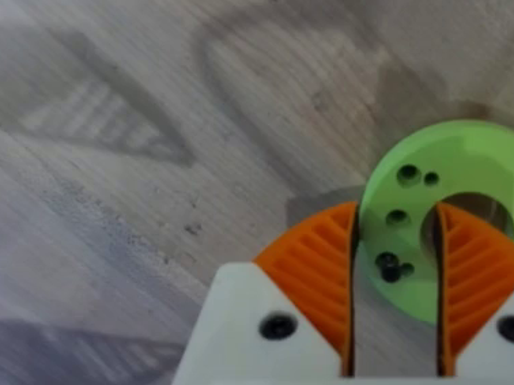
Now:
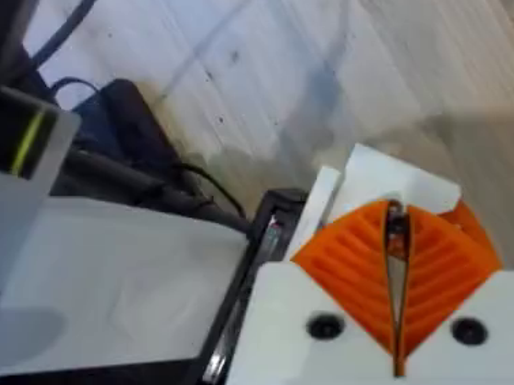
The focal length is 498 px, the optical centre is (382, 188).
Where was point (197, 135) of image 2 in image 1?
out of view
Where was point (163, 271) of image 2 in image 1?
out of view
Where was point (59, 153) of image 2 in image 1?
moved
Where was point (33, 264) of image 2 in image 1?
out of view
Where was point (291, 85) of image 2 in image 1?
out of view
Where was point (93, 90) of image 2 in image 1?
out of view
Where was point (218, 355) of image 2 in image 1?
out of view
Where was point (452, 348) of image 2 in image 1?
on the gripper
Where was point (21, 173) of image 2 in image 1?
out of view
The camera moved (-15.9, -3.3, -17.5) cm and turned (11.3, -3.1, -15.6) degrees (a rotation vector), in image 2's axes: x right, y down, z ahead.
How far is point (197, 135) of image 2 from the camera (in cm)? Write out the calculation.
Same point in image 1: out of view, so can't triangulate
Depth by eye ≈ 41.1 cm
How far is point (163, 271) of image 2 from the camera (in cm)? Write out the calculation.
Same point in image 1: out of view, so can't triangulate
Depth by eye ≈ 18.9 cm
